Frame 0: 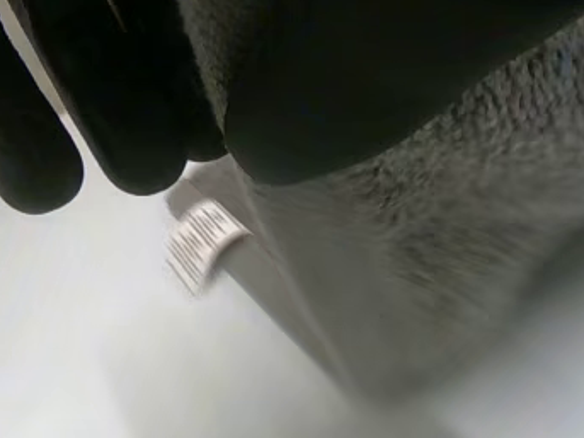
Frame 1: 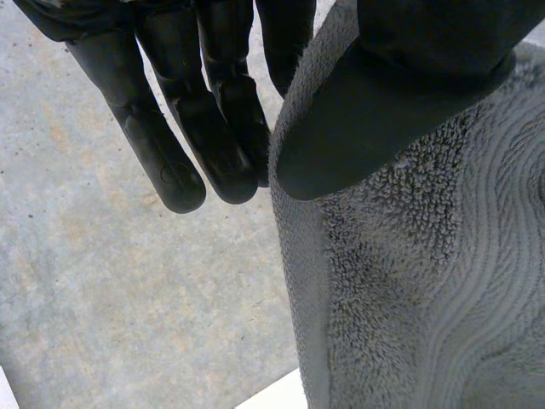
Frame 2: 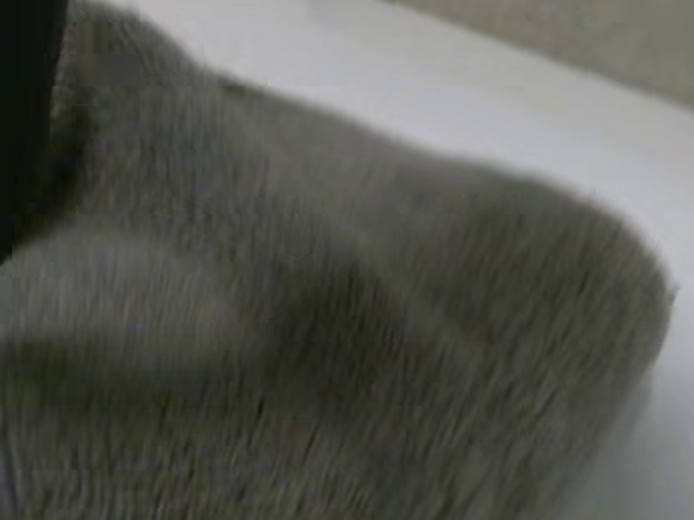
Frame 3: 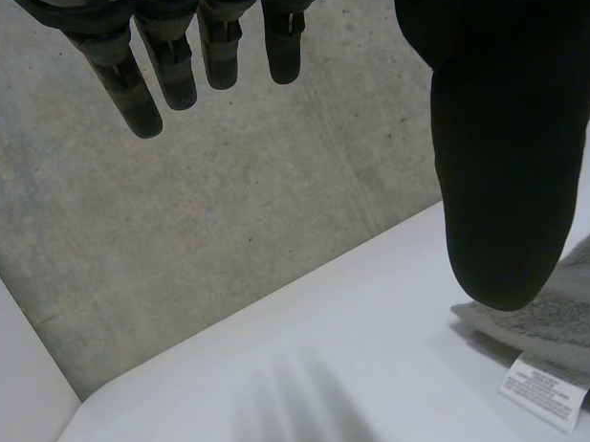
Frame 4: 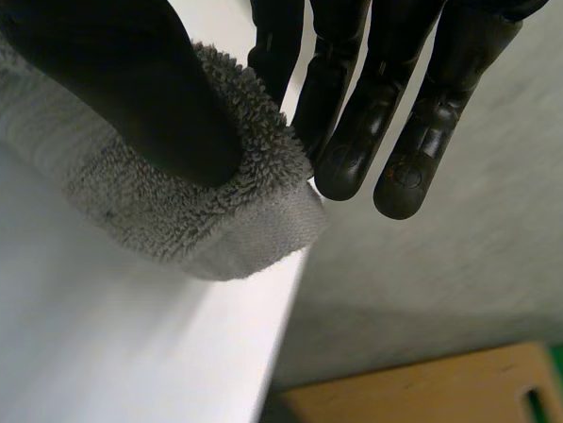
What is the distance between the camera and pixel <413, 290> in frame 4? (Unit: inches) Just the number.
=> 29.7
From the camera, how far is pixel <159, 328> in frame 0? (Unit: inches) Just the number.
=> 13.0
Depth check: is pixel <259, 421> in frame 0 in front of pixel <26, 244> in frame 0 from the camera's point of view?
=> Yep.
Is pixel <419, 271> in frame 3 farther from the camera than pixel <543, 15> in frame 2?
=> Nope.
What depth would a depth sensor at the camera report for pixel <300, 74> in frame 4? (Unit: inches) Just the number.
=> 23.2
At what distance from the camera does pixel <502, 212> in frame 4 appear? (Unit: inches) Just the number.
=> 24.4
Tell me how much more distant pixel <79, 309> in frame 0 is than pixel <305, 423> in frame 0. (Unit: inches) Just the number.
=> 5.3
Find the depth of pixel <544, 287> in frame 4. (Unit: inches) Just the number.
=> 26.5
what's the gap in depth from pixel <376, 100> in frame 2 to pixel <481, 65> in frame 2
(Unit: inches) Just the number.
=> 4.5
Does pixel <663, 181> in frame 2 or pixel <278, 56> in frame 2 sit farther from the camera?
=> pixel <278, 56> in frame 2
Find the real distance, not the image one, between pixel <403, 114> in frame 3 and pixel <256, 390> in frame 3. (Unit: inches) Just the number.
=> 20.8
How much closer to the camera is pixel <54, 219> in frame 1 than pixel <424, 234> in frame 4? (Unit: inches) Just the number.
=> 3.5
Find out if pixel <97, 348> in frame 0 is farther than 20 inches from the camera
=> Nope.
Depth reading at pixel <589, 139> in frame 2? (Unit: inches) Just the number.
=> 19.9
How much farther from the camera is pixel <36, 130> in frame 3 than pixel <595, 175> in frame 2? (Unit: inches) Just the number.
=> 4.4
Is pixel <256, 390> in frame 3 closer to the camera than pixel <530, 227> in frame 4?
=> Yep.
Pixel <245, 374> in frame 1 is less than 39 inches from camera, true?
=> Yep.
